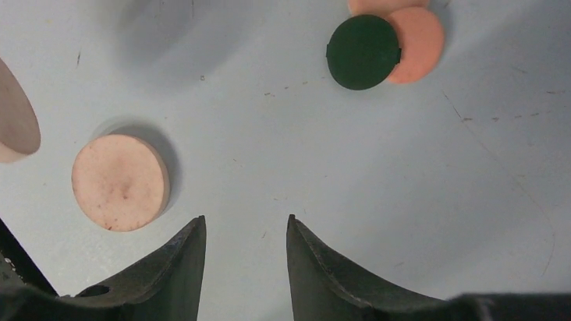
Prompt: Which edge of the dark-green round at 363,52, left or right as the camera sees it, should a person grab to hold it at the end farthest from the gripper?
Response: right

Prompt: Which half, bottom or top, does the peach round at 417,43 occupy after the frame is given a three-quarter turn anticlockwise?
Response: bottom

